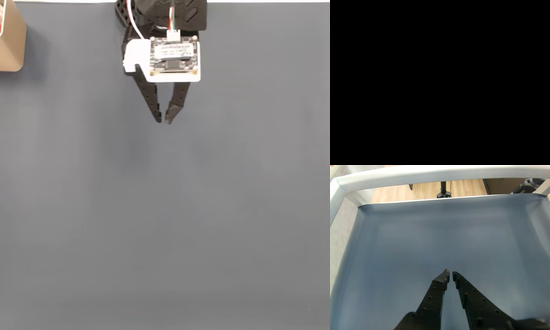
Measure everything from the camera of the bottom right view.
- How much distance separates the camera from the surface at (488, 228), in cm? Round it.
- 17 centimeters.
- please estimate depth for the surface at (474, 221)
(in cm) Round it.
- 18 centimeters.
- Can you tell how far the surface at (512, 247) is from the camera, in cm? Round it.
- 16 centimeters.
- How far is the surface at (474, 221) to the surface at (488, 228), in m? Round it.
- 0.03 meters.
